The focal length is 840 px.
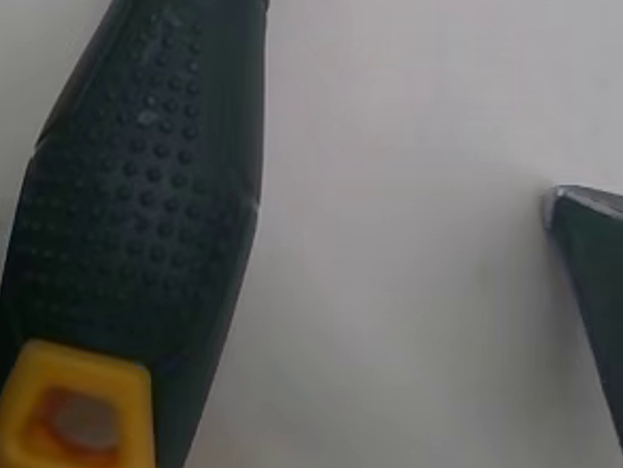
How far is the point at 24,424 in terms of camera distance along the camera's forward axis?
0.076 m

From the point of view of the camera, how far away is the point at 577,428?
0.327ft

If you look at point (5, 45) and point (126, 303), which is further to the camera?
point (5, 45)

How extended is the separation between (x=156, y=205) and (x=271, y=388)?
0.030 meters

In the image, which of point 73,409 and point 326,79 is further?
point 326,79

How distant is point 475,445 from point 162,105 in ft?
0.170

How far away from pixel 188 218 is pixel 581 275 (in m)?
0.045

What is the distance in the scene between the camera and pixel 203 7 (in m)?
0.082

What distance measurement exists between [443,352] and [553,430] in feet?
0.047

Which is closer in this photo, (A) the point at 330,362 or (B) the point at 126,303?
(B) the point at 126,303

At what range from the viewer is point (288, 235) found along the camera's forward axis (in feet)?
0.329

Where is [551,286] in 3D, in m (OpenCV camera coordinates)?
(0.027, 0.006, 0.102)

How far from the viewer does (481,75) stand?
0.346 ft

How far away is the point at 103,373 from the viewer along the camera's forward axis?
0.076 m

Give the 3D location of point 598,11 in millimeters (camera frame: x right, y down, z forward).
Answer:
(36, -28, 108)

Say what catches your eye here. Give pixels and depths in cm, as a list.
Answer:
- screwdriver (141, 192): 7.7 cm

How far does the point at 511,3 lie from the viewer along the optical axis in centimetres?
10.7

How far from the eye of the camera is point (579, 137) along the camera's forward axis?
106mm
